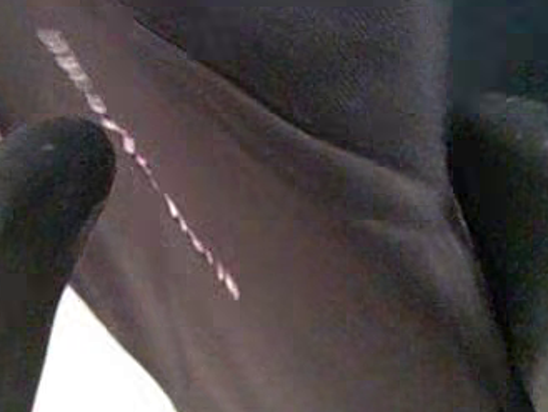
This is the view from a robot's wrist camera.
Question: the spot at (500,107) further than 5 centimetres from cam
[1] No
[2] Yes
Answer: 2

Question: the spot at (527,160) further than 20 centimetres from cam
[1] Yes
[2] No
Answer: 2

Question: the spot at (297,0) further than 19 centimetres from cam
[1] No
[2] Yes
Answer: 1

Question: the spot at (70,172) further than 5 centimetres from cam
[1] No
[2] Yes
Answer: 2

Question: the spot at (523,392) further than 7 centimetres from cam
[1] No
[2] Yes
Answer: 2

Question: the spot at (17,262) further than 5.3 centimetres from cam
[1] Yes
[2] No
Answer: 1

